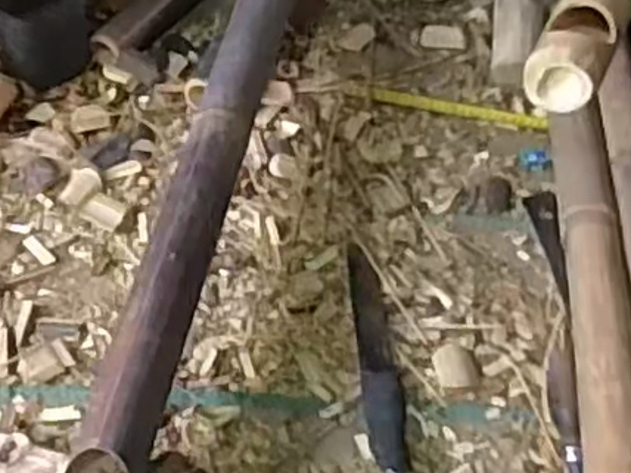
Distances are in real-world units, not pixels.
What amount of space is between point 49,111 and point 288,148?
305 mm

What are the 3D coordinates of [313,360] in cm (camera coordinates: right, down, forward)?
(-0.5, 12.1, 90.8)

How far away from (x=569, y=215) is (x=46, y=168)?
578 millimetres

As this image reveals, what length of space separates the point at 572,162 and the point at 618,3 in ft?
0.661

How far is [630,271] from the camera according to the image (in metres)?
0.936

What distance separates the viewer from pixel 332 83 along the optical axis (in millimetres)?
1145

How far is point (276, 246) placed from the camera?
3.251 ft

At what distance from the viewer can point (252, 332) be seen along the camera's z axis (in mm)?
927

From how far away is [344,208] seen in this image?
3.363ft

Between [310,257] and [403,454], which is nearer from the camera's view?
[403,454]

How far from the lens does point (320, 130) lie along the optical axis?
43.22 inches

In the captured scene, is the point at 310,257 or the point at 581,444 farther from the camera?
the point at 310,257

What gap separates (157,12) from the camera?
118.1 centimetres

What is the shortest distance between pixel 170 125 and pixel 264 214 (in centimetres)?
18.3

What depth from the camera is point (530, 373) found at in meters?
0.916

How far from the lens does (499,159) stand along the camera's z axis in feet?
3.566

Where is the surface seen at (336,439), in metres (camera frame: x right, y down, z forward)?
(0.016, 0.186, 0.858)

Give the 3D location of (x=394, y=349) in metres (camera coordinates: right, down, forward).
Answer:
(0.073, 0.110, 0.919)

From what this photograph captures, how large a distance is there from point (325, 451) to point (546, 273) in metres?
0.307

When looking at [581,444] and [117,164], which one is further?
[117,164]

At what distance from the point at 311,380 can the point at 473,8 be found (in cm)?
60.7
